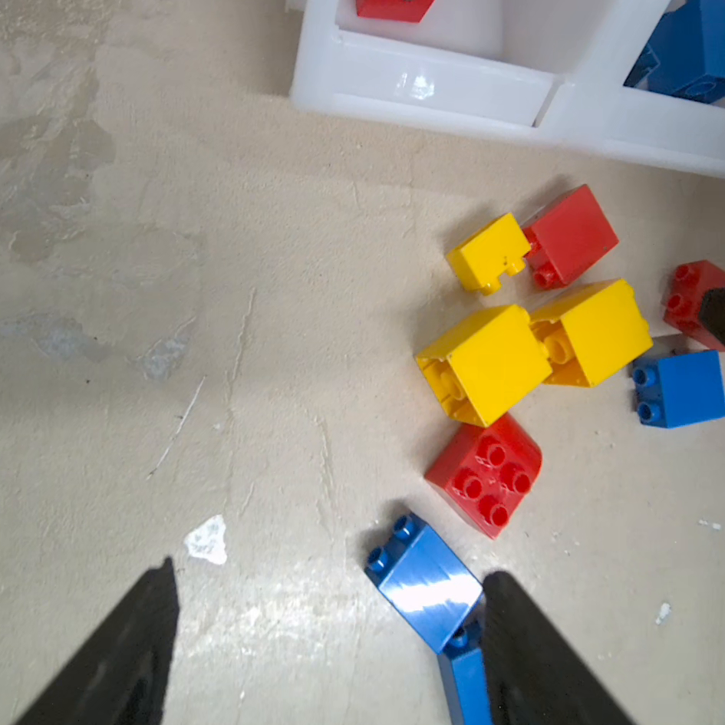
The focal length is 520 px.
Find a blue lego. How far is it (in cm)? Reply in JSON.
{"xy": [420, 578], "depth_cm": 21.0}
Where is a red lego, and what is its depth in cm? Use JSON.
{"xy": [487, 469], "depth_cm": 21.8}
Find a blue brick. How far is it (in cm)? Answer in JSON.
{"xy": [461, 660], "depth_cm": 21.2}
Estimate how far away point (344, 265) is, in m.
0.23
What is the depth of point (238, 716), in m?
0.20
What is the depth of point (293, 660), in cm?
20.9
